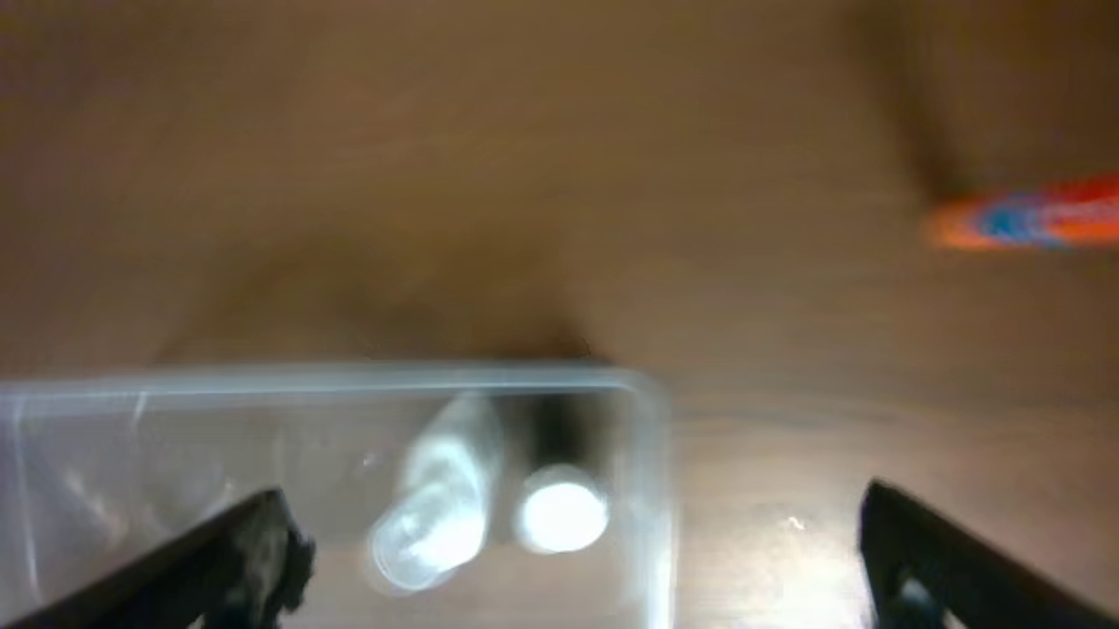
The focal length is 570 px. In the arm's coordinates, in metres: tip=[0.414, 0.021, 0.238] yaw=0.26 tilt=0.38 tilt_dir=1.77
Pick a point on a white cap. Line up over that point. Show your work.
White cap: at (562, 518)
Spot straight below the gripper: (546, 348)
Offset right in the image: about 0.006 m
Offset up in the image: about -0.058 m
Image right, in the arm's axes = (cos(yaw), sin(yaw)) = (cos(0.26), sin(0.26)) = (0.966, 0.257)
Image up, in the arm's axes = (-sin(yaw), cos(yaw)) = (-0.257, 0.966)
Move = offset right * image right + offset up * image up = 0.006 * (0.966, 0.257) + (-0.058) * (-0.257, 0.966) = (0.021, -0.054) m
Goal = tip + move = (0.414, 0.021) + (0.021, -0.054) = (0.435, -0.033) m
Distance to move = sqrt(0.021^2 + (-0.054)^2) = 0.058 m
Lined up already (within 0.02 m)? 0.058 >= 0.02, so no
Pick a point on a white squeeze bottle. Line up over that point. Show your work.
White squeeze bottle: at (425, 540)
Spot straight below the gripper: (546, 348)
Offset right in the image: about -0.046 m
Offset up in the image: about -0.058 m
Image right, in the arm's axes = (cos(yaw), sin(yaw)) = (cos(0.26), sin(0.26)) = (0.966, 0.257)
Image up, in the arm's axes = (-sin(yaw), cos(yaw)) = (-0.257, 0.966)
Move = offset right * image right + offset up * image up = -0.046 * (0.966, 0.257) + (-0.058) * (-0.257, 0.966) = (-0.030, -0.068) m
Goal = tip + move = (0.414, 0.021) + (-0.030, -0.068) = (0.384, -0.047) m
Distance to move = sqrt((-0.030)^2 + (-0.068)^2) = 0.074 m
Lined up already (within 0.02 m)? 0.074 >= 0.02, so no
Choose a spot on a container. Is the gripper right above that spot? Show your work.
Container: at (133, 453)
Spot straight below the gripper: (546, 348)
Offset right in the image: about -0.254 m
Offset up in the image: about -0.067 m
Image right, in the arm's axes = (cos(yaw), sin(yaw)) = (cos(0.26), sin(0.26)) = (0.966, 0.257)
Image up, in the arm's axes = (-sin(yaw), cos(yaw)) = (-0.257, 0.966)
Move = offset right * image right + offset up * image up = -0.254 * (0.966, 0.257) + (-0.067) * (-0.257, 0.966) = (-0.228, -0.130) m
Goal = tip + move = (0.414, 0.021) + (-0.228, -0.130) = (0.186, -0.109) m
Distance to move = sqrt((-0.228)^2 + (-0.130)^2) = 0.262 m
Lined up (within 0.02 m)? 0.262 >= 0.02, so no
